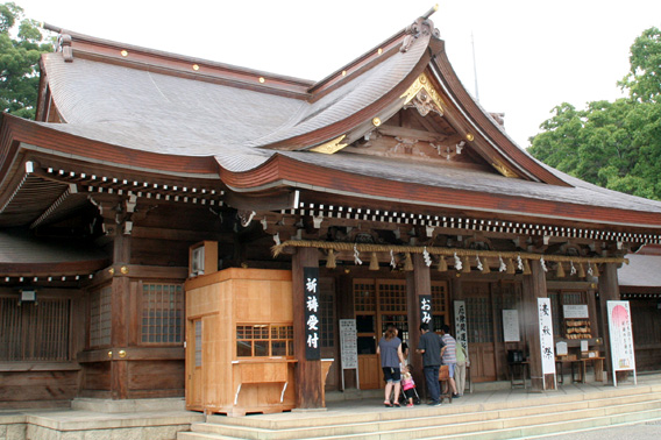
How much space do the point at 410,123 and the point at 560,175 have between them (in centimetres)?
437

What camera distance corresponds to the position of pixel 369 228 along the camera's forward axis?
40.7ft

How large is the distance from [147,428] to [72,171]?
3.93m

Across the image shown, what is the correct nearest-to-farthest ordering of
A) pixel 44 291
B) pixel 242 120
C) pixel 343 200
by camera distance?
pixel 343 200, pixel 44 291, pixel 242 120

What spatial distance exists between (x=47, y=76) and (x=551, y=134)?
26780mm

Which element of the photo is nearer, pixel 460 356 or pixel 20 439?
pixel 20 439

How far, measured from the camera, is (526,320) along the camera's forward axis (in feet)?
46.8

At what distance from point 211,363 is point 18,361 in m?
3.95

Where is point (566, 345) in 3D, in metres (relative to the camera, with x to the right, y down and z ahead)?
(5.33, 2.83, 15.97)

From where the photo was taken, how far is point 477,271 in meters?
16.0

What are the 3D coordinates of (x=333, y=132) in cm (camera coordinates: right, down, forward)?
(6, -164, 1323)

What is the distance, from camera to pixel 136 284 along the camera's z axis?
11923mm

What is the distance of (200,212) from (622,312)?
911cm

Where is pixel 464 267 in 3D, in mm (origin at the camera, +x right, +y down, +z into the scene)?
(2571, 900, 13535)

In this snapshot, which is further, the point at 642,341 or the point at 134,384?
the point at 642,341

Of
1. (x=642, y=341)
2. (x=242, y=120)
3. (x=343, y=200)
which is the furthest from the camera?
(x=642, y=341)

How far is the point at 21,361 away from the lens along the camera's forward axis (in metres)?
12.8

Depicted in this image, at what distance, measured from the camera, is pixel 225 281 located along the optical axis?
11.0 meters

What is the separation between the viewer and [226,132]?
15.3 metres

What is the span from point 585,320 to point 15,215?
12.8 metres

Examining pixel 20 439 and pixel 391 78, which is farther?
pixel 391 78

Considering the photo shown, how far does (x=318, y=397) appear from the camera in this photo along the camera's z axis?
1111cm

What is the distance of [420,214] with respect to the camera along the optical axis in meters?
12.2
